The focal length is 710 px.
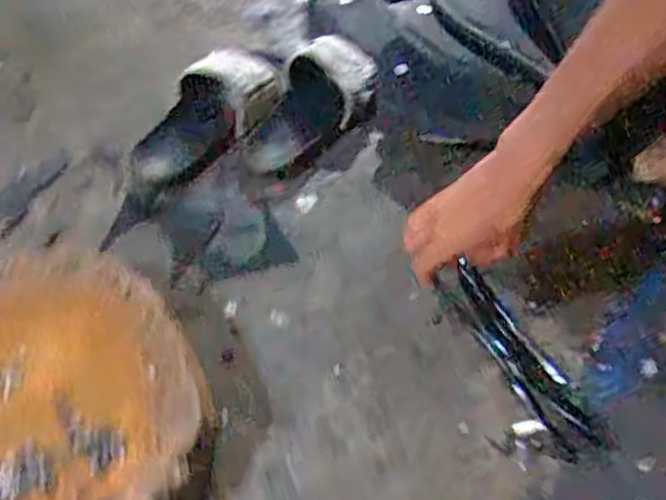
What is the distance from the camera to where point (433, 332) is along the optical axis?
0.81 metres

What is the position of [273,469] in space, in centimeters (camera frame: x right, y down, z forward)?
(-6.2, 22.8, 73.8)

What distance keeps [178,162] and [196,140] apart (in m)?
0.03

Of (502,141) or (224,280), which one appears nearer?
(502,141)

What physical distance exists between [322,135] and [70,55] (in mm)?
368

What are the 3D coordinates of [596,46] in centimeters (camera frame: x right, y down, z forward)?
(18.9, -14.6, 51.1)

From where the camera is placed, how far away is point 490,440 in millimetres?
759

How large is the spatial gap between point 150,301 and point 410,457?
324mm

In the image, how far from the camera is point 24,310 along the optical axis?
0.80 m

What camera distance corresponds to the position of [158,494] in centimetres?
64.6

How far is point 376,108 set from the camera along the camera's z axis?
907mm

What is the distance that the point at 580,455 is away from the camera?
0.74 metres

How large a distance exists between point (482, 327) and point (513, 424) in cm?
10.9

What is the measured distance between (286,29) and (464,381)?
0.56 meters

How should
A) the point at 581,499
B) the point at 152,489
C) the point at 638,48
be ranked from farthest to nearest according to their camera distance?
1. the point at 581,499
2. the point at 152,489
3. the point at 638,48

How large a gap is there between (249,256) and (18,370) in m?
0.28

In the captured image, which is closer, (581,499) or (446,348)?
(581,499)

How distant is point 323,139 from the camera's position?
2.946ft

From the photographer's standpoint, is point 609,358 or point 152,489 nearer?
point 152,489

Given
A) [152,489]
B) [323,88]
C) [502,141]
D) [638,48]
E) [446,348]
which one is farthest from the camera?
[323,88]

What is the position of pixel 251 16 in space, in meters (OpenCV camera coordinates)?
(-0.119, -0.342, 1.048)

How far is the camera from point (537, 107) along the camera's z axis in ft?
1.79

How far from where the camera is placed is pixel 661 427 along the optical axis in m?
0.73
